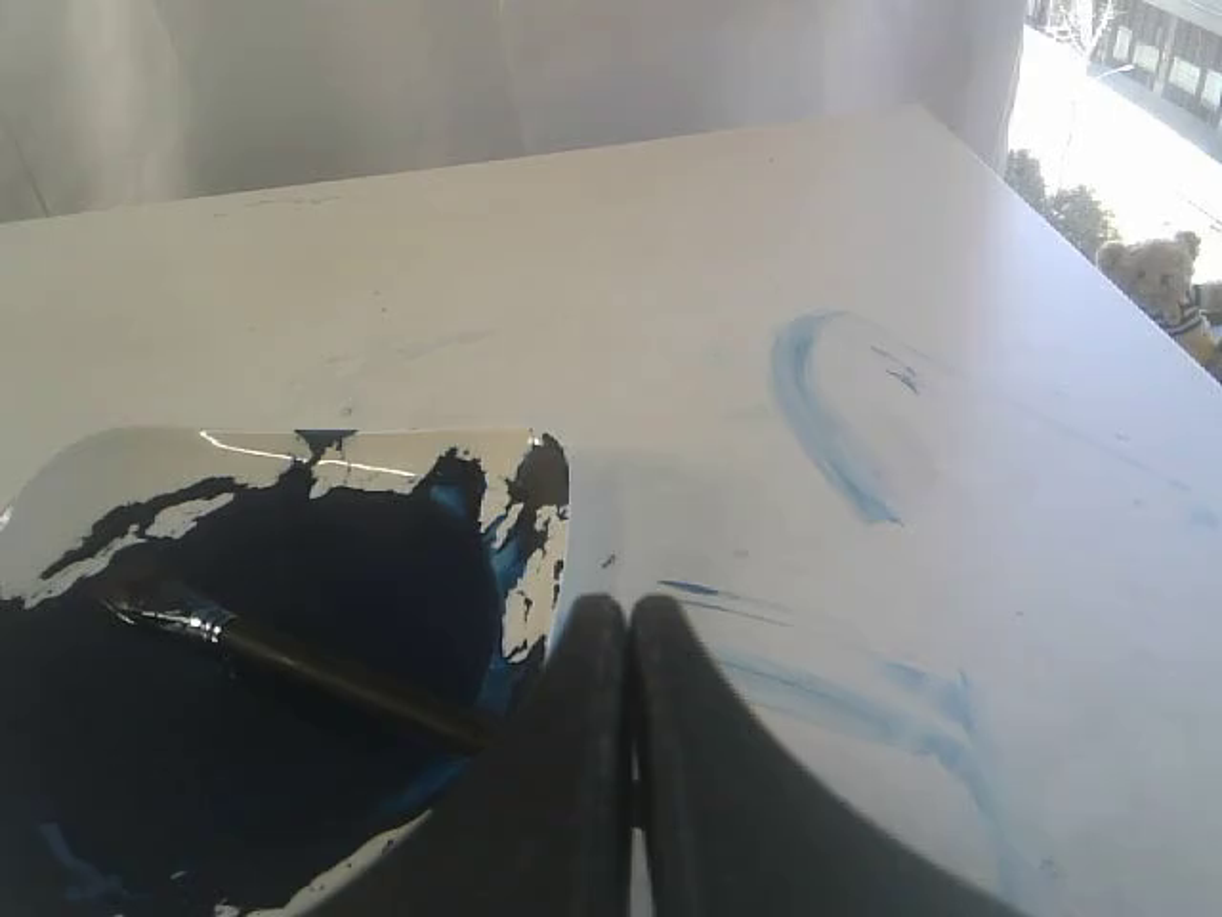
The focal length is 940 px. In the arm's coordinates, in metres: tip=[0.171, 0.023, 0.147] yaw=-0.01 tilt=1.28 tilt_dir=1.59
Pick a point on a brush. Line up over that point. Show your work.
Brush: pixel (285, 660)
Spot straight below the gripper: below the image
Offset right in the image ≈ -0.119 m
Offset up in the image ≈ 0.125 m
Image right, in the arm's axes = (cos(yaw), sin(yaw)) = (cos(-0.01), sin(-0.01)) = (1.000, -0.010)
Image up, in the arm's axes = (-sin(yaw), cos(yaw)) = (0.010, 1.000)
Move = offset right × image right + offset up × image up = -0.119 × (1.000, -0.010) + 0.125 × (0.010, 1.000) = (-0.118, 0.126) m
New position = tip + move = (0.171, 0.023) + (-0.118, 0.126) = (0.053, 0.149) m
Length of the move = √((-0.118)² + 0.126²) = 0.173 m
Lined up already (within 0.02 m)? 0.173 ≥ 0.02, so no
